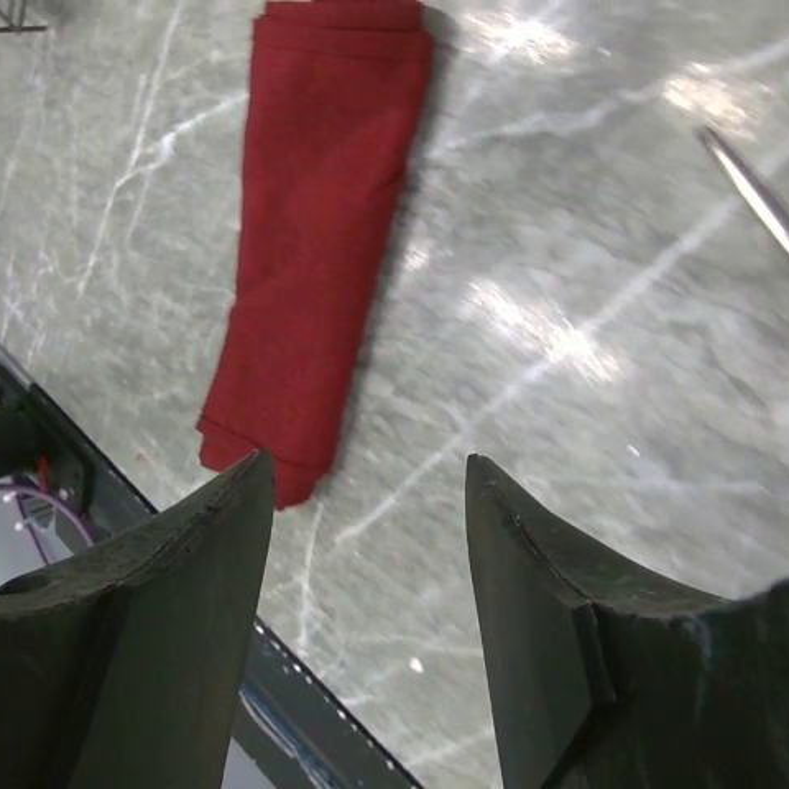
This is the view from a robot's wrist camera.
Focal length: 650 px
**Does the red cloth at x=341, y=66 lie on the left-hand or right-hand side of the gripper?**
left

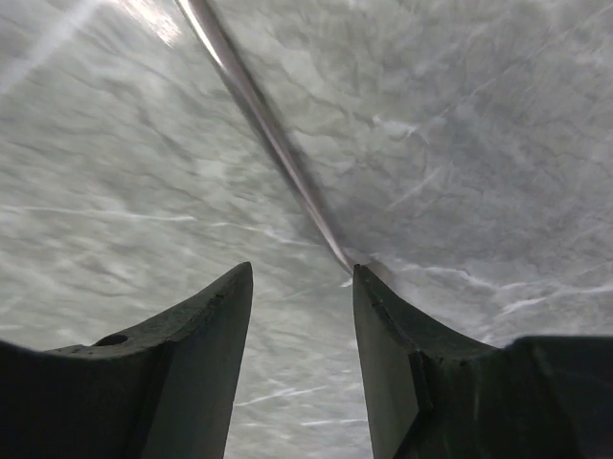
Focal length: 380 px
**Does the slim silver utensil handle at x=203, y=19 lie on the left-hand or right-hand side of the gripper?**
left

